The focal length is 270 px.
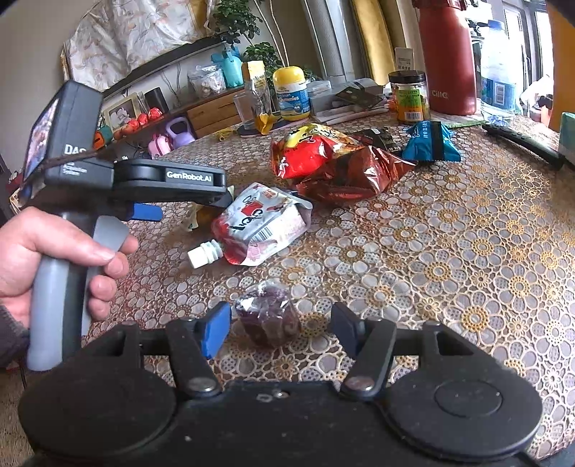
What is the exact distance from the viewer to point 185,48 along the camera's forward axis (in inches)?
51.75

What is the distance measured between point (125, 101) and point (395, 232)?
2.074 meters

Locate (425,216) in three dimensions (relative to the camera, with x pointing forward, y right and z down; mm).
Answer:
(208, 123, -25)

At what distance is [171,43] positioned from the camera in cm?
123.3

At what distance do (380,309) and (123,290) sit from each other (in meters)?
0.246

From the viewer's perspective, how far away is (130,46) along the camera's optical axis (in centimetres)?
116.4

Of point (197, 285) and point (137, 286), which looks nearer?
point (197, 285)

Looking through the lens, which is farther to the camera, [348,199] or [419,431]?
[348,199]

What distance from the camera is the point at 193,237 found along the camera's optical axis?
280mm

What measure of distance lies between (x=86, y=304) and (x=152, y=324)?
0.072 meters

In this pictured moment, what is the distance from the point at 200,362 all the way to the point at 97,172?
124 millimetres

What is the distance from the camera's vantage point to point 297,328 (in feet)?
0.513

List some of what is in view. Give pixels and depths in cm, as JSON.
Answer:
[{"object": "small purple wrapped sweet", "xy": [268, 318], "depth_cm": 14.4}, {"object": "bench", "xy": [449, 252], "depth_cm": 17.4}, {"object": "red-and-white spouted drink pouch", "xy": [257, 226], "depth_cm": 20.8}]

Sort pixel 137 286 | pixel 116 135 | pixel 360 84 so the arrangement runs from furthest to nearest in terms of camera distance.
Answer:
pixel 116 135
pixel 360 84
pixel 137 286

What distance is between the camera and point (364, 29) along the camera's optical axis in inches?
41.73

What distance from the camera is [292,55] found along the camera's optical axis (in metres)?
1.408

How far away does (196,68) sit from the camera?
132.8 cm

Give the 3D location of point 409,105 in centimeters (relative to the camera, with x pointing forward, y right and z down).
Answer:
(33.8, 19.5, -21.6)
